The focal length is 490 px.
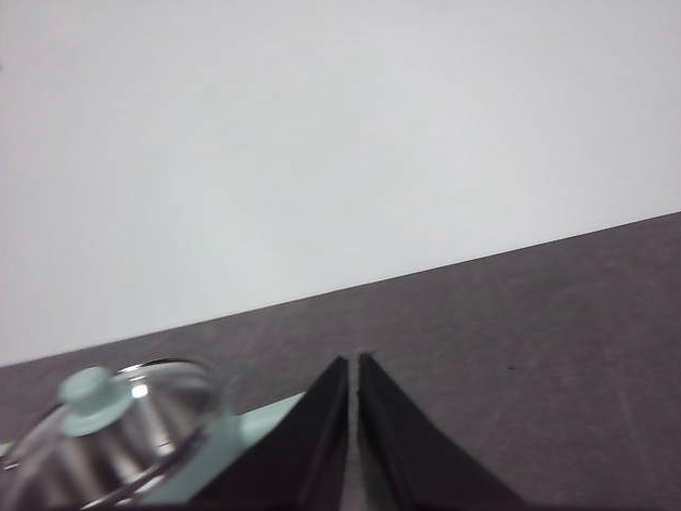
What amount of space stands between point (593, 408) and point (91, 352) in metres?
0.807

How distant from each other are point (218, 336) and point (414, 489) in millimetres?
750

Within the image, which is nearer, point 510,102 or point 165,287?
point 510,102

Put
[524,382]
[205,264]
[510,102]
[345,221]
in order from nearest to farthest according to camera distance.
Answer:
[524,382] → [510,102] → [345,221] → [205,264]

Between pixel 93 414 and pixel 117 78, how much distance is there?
56.4 cm

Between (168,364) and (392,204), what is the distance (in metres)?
0.444

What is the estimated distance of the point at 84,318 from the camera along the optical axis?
891 mm

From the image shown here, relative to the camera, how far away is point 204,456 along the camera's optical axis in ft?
1.026

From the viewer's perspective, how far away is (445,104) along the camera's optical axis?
2.250ft

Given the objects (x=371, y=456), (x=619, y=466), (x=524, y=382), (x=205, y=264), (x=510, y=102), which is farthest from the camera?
(x=205, y=264)

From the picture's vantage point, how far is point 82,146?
77.1cm

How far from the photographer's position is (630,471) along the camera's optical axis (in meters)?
0.357

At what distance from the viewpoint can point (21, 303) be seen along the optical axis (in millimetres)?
893

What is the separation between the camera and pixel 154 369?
39.7 centimetres

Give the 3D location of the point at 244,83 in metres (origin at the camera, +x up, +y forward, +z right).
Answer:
(0.247, 0.708, -0.138)

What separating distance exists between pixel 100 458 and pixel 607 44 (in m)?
0.733

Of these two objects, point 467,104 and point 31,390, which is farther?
point 31,390

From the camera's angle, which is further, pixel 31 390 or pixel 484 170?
pixel 31 390

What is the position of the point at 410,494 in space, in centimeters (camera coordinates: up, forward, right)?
(-3.3, 6.7, 1.0)

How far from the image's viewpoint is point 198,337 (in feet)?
2.629

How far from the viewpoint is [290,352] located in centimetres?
66.7

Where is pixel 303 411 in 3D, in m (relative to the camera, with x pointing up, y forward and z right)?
(-0.029, 0.092, -0.007)

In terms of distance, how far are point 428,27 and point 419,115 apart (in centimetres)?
11.3
